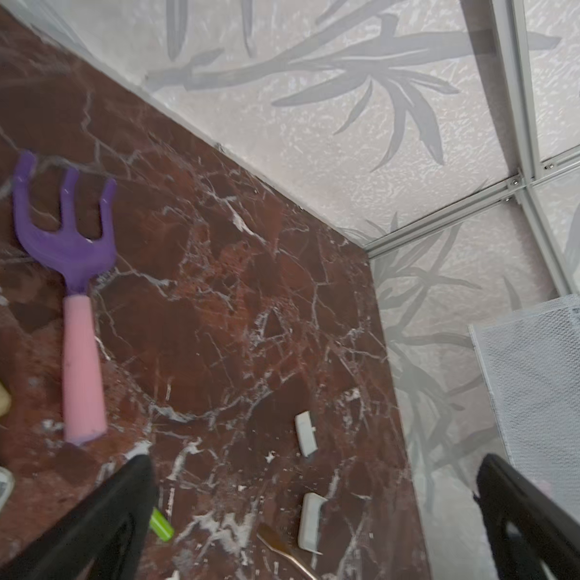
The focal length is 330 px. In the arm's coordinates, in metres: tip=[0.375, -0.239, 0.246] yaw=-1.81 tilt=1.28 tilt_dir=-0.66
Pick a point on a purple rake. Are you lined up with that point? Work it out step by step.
Purple rake: pixel (70, 252)
Going straight down, the gripper lands at: (13, 507)
Offset right in the picture ≈ -0.037 m (as if seen from straight overhead; perspective puts the point's pixel right of the landing spot)
Offset up in the picture ≈ 0.167 m
Picture right, in the arm's axes = (cos(yaw), sin(yaw)) = (cos(-1.81), sin(-1.81)) = (-0.237, -0.972)
Picture up, in the arm's axes = (-sin(yaw), cos(yaw)) = (0.972, -0.237)
Move = offset right · picture right + offset up · picture up = -0.037 · (-0.237, -0.972) + 0.167 · (0.972, -0.237) = (0.171, -0.004) m
Goal = tip + move = (0.375, -0.239) + (0.171, -0.004) = (0.546, -0.243) m
Length of the move = √(0.171² + (-0.004)²) = 0.171 m
Lined up (within 0.02 m)? 0.171 ≥ 0.02, so no
